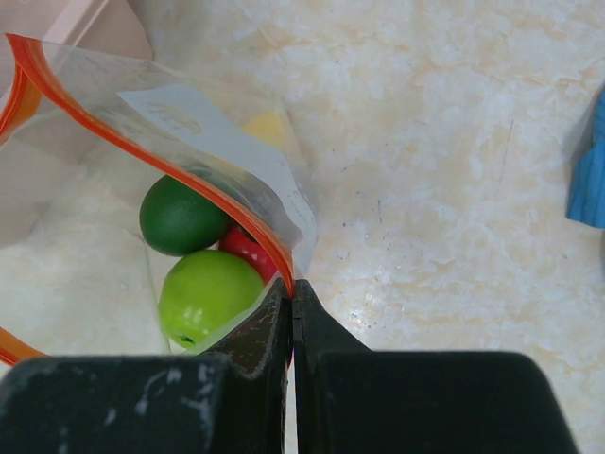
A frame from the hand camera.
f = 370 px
- The spot at (462, 173) — depth?
A. 173.5 cm B. 81.1 cm C. 37.9 cm
- C
- Is the spot at (396, 96) more than 90 cm from where the picture was taken?
A. Yes B. No
- B
- How far off is the spot at (590, 232) from whoever took this picture?
A. 20.8 cm B. 38.4 cm
- B
